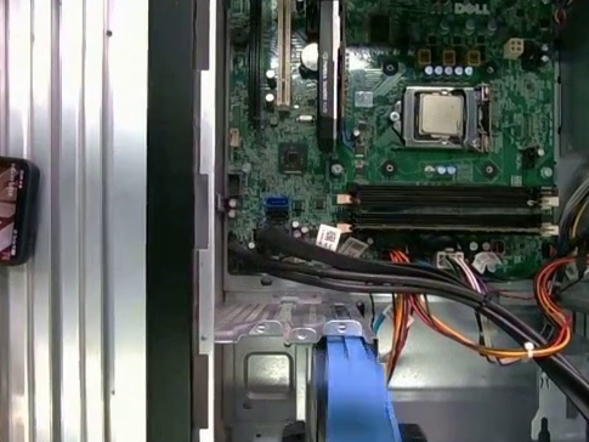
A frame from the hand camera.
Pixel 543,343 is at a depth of 267 mm.
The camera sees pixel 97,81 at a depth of 384 mm.
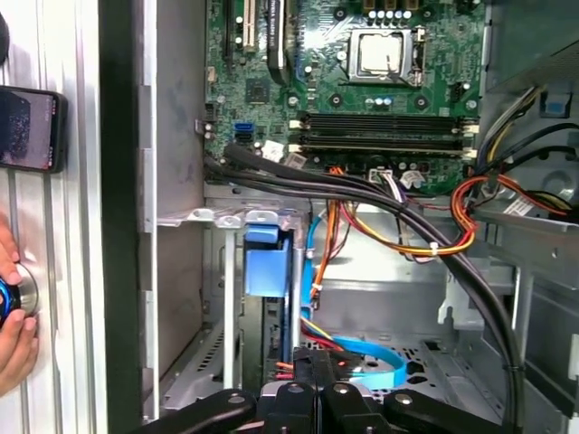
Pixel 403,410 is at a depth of 101 mm.
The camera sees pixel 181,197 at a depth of 294 mm.
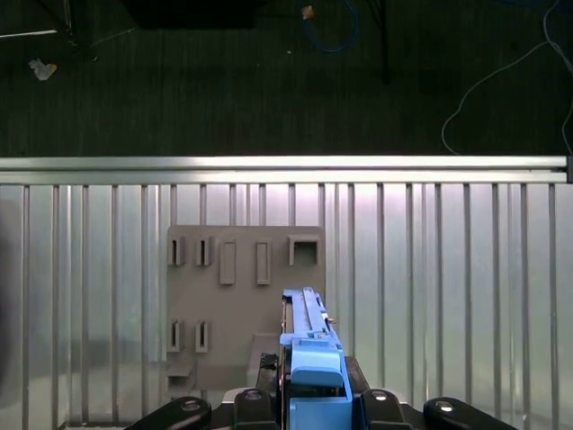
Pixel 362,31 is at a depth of 1326 mm.
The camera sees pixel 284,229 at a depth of 470 mm.
